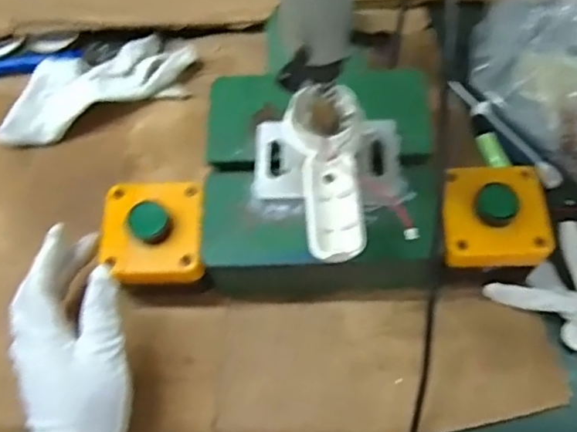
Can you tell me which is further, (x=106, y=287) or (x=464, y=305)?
(x=464, y=305)

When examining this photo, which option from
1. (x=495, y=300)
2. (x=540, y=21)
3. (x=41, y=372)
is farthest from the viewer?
(x=540, y=21)

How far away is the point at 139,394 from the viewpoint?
43.6cm

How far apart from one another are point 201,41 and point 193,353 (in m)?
0.28

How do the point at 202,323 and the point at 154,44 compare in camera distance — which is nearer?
the point at 202,323

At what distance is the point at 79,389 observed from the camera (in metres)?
0.38

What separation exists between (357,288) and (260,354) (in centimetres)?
9.2

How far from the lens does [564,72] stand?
0.50 metres

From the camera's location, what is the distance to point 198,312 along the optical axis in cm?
45.5

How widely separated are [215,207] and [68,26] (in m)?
0.25

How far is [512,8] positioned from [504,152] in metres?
0.13

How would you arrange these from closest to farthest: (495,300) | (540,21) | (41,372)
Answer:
(41,372)
(495,300)
(540,21)

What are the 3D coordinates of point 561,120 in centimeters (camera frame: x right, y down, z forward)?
(22.1, -7.7, 48.4)

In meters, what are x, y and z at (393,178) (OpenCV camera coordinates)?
(0.073, -0.026, 0.415)

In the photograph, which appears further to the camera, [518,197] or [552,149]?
[552,149]

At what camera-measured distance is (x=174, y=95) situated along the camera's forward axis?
0.53 meters

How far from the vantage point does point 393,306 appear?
1.441 feet

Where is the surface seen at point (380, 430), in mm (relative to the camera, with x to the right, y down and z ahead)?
(62, 143, 410)

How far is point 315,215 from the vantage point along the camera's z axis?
358 millimetres

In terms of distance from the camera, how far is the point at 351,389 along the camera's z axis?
42.1 cm

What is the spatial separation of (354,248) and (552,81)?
0.27 m

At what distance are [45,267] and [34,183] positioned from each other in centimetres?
13.0

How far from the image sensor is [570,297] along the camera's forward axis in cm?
41.4
